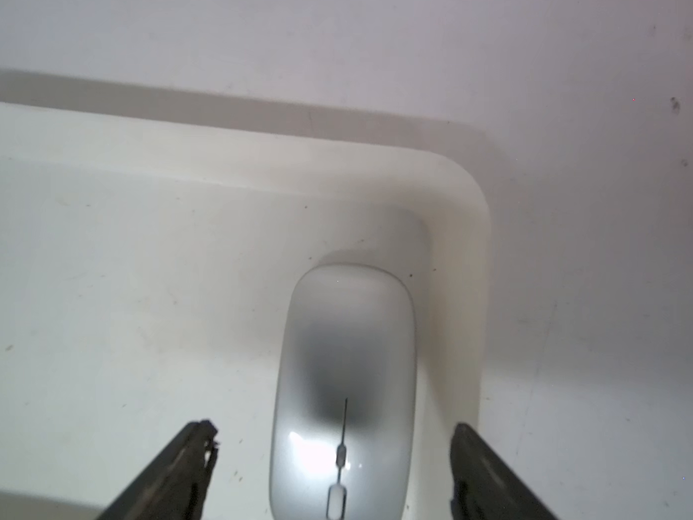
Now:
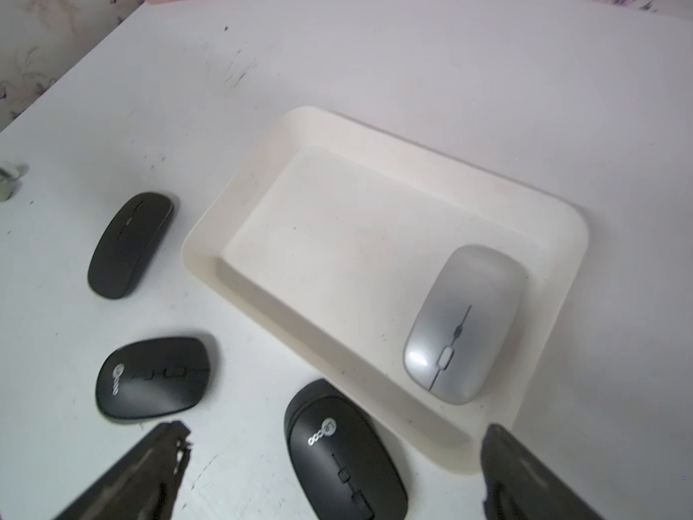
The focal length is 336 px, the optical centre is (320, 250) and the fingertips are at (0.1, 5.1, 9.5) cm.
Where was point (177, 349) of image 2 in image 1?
out of view
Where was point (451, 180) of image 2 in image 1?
[246, 157]
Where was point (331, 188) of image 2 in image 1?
[49, 236]
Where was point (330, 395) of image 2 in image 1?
out of view
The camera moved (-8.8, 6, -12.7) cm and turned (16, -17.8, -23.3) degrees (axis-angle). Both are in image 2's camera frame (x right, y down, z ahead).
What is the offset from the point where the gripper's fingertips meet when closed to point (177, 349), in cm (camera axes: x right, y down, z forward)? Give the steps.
In image 1: out of view, so can't triangulate
Depth ≈ 27.0 cm
Right of the camera ≈ -11.5 cm
Down from the camera ≈ 7.4 cm
Offset = (right, down, depth) - fingertips = (-11.5, 7.4, 27.0) - (0.1, 5.1, 9.5) = (-11.6, 2.3, 17.5) cm
Between the fingers? no
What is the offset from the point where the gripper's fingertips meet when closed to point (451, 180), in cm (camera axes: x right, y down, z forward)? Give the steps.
In image 1: (246, 157)
Lens distortion: small
Corrected for the turn = (246, 157) rotated by (-16, 17.8, 23.3) degrees = (373, 252)
Shift in x = 373 - 451 = -78 px
Pixels from centre = 373 - 320 = 53 px
Depth = (focal length * move right - pixels from centre * move ahead) / shift = (336 * (-8.8) - 53 * (-12.7)) / (-78) = (-2956.8 - (-673.1)) / (-78) = -2283.7 / (-78) = 29.3 cm
Right of the camera ≈ 11.5 cm
Down from the camera ≈ -5.7 cm
Offset = (right, down, depth) - fingertips = (11.5, -5.7, 29.3) - (0.1, 5.1, 9.5) = (11.4, -10.8, 19.8) cm
Between the fingers? no
